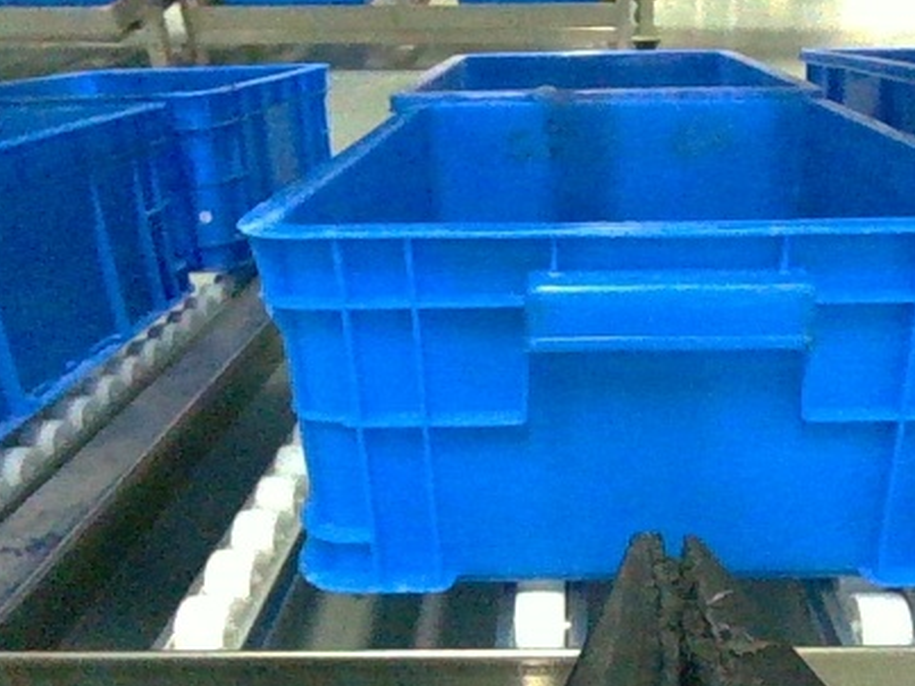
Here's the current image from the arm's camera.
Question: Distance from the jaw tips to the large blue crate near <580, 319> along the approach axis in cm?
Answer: 21.8

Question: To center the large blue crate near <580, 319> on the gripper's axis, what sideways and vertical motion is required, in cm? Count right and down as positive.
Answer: (-0.9, 6.9)

